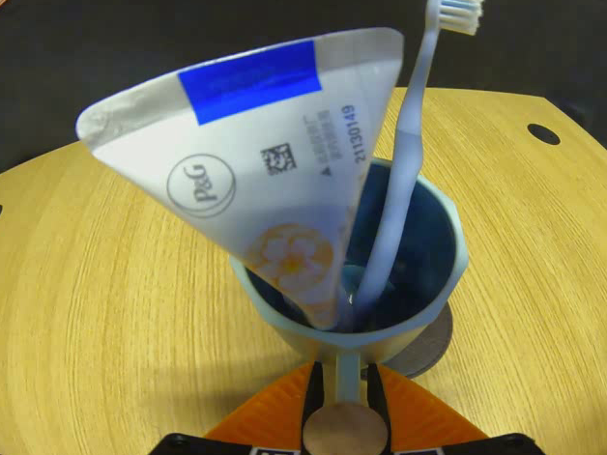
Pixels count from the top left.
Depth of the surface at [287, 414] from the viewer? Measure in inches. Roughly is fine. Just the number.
3

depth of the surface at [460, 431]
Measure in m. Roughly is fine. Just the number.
0.06

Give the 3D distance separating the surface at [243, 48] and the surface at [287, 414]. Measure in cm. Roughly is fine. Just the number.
41

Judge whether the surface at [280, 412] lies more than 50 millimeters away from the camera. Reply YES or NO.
YES

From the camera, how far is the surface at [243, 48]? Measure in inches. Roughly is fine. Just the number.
13

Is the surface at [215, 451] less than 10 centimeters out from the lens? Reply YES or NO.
YES

